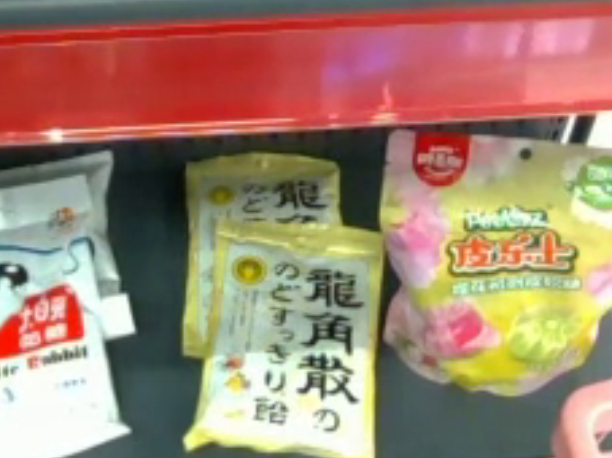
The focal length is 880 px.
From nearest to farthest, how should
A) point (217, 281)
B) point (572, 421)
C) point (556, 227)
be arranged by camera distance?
1. point (572, 421)
2. point (556, 227)
3. point (217, 281)

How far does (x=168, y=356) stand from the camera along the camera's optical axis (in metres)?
0.690

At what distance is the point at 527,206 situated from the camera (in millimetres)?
590

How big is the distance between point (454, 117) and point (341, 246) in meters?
0.416

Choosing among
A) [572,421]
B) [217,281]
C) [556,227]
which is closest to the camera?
[572,421]

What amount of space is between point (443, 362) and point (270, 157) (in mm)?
237

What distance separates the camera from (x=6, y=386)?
0.641 metres

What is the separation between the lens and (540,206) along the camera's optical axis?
0.590 m

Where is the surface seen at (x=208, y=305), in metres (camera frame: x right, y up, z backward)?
(-0.078, -0.059, -0.705)

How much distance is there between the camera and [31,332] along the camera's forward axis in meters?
0.657

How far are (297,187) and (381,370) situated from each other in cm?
17.4

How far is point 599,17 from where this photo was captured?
0.318 meters

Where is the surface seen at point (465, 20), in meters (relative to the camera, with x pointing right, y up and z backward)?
(0.054, 0.072, -0.308)

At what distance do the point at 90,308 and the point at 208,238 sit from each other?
11.5cm

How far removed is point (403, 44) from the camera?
30.7cm

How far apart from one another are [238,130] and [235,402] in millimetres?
374

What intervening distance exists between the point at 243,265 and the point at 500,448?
23.0 cm

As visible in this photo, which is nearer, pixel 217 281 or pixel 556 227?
pixel 556 227

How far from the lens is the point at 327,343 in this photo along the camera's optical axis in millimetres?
685

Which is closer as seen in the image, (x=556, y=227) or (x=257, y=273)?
(x=556, y=227)

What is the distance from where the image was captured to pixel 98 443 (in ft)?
2.102

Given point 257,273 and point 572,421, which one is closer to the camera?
point 572,421

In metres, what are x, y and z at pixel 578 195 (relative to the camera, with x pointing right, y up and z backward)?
(0.172, 0.023, -0.587)
